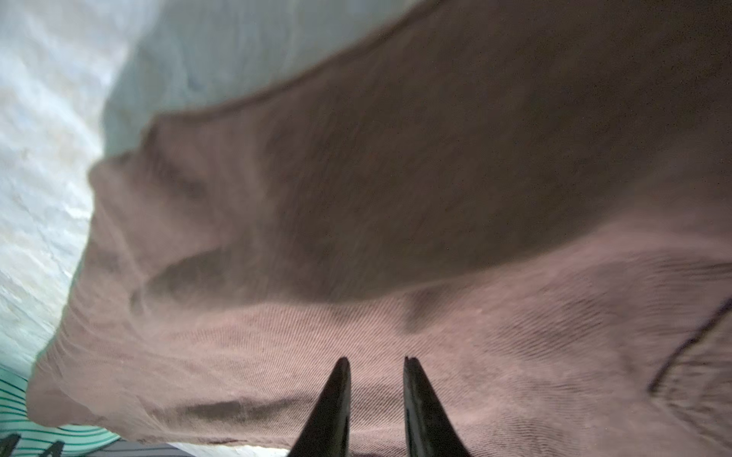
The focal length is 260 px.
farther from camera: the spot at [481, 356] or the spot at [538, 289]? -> the spot at [481, 356]
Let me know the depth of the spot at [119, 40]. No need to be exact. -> around 7 centimeters
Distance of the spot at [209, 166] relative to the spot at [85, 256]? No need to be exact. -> around 12 centimeters
